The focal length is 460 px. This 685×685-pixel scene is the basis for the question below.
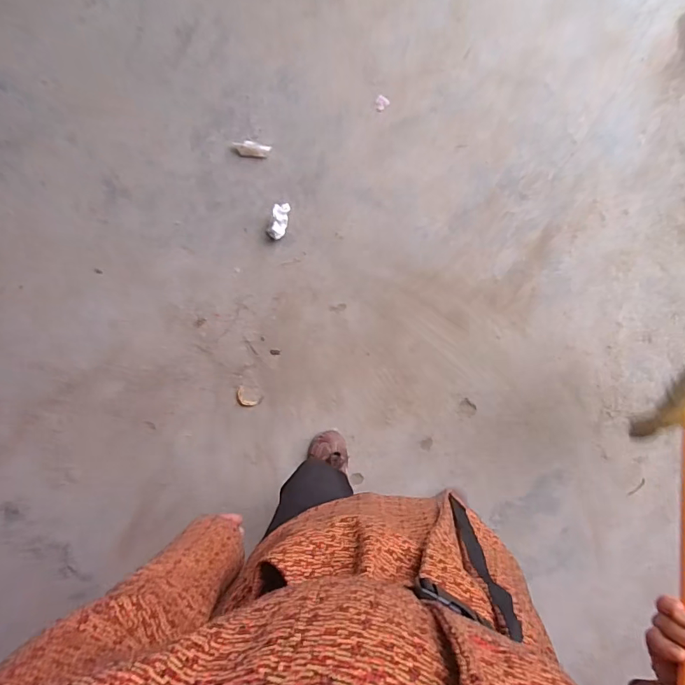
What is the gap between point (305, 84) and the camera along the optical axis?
1.239 m

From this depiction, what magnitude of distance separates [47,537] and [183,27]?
1287 mm

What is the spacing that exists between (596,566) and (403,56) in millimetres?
1406

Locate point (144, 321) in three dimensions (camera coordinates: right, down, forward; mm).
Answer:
(-474, -39, 1193)

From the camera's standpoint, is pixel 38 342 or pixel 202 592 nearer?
pixel 202 592

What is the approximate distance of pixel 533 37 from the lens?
1.233 m

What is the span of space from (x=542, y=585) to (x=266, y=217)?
1.212 metres

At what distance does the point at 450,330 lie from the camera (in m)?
1.184

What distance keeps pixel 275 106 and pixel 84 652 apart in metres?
1.221

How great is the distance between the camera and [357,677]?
181 mm

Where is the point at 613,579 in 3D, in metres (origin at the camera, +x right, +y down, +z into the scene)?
(0.741, 0.648, 1.133)

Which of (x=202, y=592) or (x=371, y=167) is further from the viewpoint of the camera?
(x=371, y=167)

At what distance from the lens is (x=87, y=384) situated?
46.91 inches

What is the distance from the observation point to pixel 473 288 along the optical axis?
1.194m

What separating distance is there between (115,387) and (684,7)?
1.704m

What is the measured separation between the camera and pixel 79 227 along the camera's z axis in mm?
1222

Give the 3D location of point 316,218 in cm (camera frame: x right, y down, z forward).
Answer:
(-5.8, -29.8, 121.4)

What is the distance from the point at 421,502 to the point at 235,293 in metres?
0.786

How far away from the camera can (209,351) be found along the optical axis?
3.898 feet

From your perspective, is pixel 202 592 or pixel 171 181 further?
pixel 171 181

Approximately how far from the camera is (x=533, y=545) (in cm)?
116.4
